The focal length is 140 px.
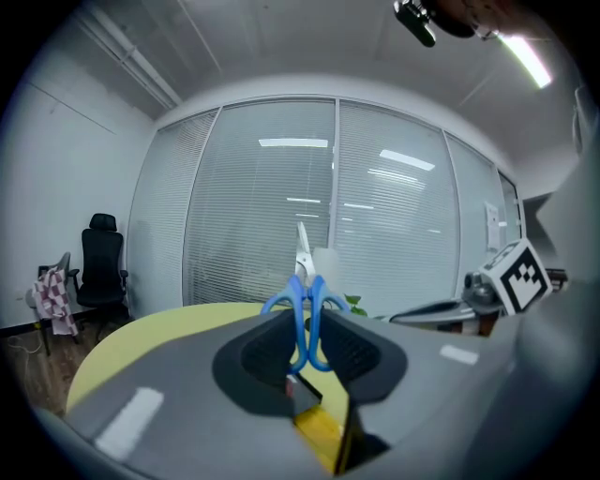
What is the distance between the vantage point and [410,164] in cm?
86.0

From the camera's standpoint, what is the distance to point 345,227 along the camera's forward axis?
86.4 cm

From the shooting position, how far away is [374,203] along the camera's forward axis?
861 millimetres

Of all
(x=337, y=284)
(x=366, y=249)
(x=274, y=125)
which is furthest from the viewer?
(x=274, y=125)

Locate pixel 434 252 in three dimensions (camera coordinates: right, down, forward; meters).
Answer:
(0.966, 0.094, 0.812)

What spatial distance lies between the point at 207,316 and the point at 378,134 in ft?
5.323

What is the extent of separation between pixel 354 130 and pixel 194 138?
1.442 meters

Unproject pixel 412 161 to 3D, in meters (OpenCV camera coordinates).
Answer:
(0.857, -0.612, 0.860)

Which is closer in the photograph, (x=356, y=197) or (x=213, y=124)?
(x=356, y=197)

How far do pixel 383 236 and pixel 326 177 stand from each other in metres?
0.543

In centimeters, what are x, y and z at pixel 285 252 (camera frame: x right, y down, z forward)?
(-10.7, 8.1, 88.4)

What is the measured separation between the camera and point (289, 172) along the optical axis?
3.001 ft

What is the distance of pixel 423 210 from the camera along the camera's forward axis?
835 millimetres

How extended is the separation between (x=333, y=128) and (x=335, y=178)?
0.452 metres

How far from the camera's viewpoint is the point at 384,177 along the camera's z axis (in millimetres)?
866

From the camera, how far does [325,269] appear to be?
572 mm

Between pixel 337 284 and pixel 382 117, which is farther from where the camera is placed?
pixel 382 117

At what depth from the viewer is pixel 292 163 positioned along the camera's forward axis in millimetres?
917

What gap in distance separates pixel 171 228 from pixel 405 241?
1.801 metres

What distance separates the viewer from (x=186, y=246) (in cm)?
92.6

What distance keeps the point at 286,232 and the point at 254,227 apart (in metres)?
0.218

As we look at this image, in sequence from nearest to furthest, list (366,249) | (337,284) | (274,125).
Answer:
(337,284), (366,249), (274,125)

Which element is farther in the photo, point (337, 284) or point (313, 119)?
point (313, 119)
